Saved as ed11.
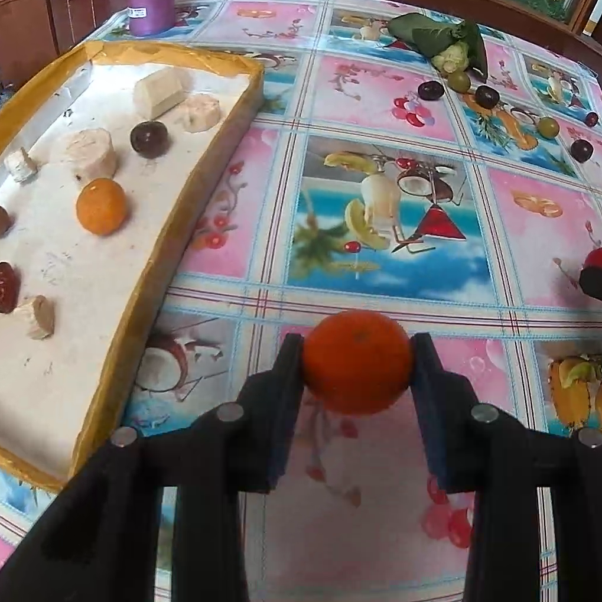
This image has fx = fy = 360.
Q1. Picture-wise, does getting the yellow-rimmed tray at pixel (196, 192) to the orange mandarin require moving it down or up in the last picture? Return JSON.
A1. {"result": "down"}

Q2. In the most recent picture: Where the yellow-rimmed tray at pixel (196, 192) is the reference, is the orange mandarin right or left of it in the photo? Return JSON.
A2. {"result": "right"}

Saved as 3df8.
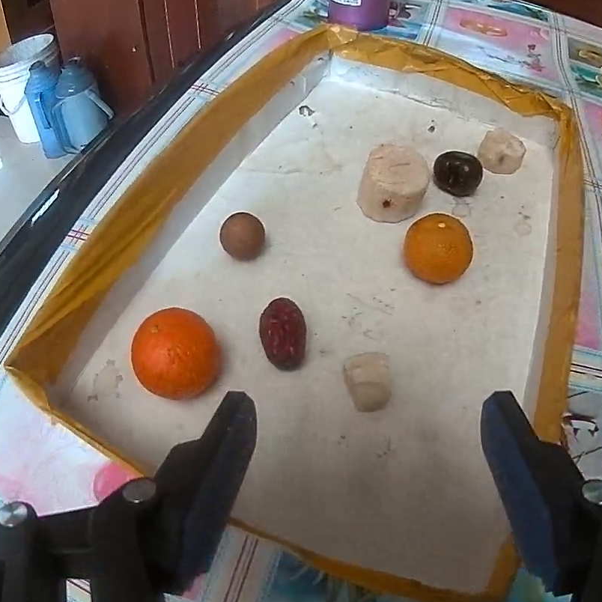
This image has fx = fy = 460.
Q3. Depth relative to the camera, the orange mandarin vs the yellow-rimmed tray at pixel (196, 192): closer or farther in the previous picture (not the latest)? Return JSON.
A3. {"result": "closer"}

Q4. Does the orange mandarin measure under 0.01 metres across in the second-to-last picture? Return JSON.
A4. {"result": false}

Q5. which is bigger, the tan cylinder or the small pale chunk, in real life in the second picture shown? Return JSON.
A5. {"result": "tan cylinder"}

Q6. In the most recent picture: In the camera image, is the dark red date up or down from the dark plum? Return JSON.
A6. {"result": "down"}

